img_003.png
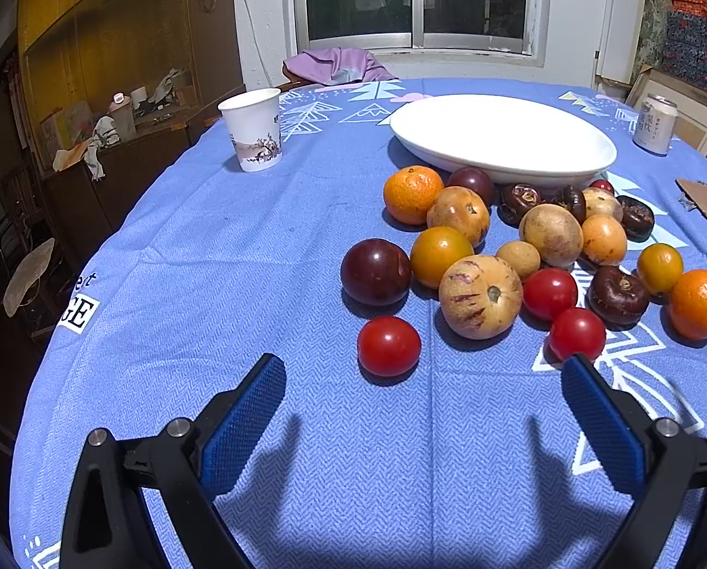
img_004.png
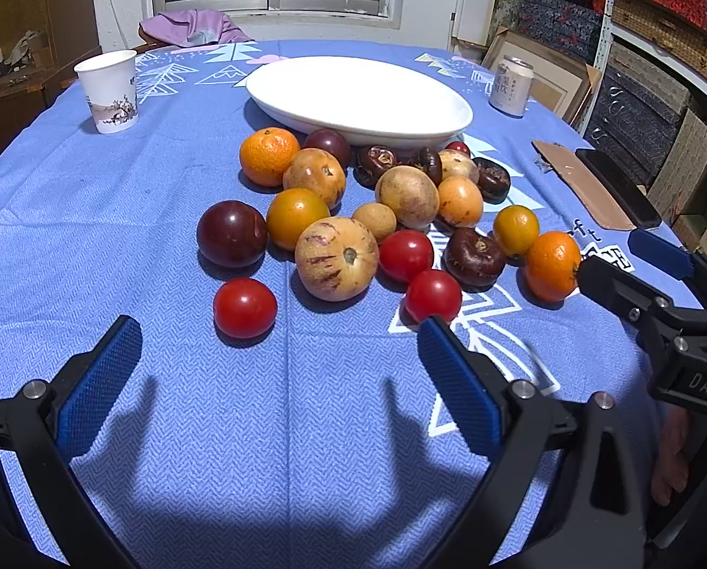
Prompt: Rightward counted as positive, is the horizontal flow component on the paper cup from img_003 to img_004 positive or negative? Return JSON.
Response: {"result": "negative"}

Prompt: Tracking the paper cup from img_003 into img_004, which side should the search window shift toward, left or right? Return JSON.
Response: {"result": "left"}

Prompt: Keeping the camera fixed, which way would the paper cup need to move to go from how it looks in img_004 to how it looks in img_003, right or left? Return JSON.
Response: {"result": "right"}

